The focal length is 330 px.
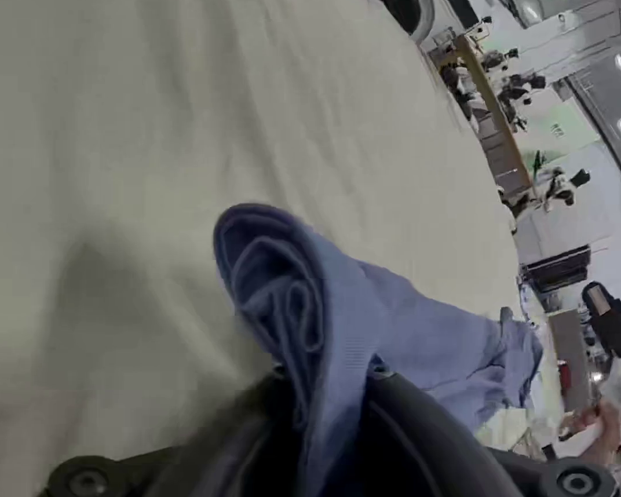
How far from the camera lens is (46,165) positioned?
100mm

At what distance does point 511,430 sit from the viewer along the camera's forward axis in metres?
0.482

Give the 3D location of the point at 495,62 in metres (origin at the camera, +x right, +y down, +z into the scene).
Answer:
(3.123, -3.064, 4.353)

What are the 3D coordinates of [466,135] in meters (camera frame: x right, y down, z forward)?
(0.506, -0.359, 0.949)

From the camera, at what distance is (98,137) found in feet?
0.390

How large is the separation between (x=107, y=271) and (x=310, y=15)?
0.354 metres

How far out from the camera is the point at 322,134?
0.261m

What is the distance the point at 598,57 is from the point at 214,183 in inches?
327.02

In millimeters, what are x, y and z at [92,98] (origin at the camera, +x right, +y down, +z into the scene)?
(-100, -64, 118)

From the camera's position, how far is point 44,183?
3.88 inches

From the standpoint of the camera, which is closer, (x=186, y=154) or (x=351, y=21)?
(x=186, y=154)

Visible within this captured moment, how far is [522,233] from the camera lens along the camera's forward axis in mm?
4551

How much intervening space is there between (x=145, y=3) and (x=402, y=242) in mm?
297

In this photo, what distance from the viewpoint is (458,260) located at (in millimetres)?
455

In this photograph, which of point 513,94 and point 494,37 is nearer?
point 513,94

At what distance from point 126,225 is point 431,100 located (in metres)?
0.744

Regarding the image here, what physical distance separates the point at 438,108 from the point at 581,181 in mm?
4156

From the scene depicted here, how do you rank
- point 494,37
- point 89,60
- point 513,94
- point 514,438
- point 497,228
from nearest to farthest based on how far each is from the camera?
point 89,60 → point 514,438 → point 497,228 → point 513,94 → point 494,37

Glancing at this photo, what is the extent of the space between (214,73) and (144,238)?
116mm

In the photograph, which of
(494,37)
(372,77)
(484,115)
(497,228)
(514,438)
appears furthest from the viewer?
(494,37)

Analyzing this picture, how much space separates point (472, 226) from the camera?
1.961ft

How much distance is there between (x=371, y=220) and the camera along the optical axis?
0.930 ft
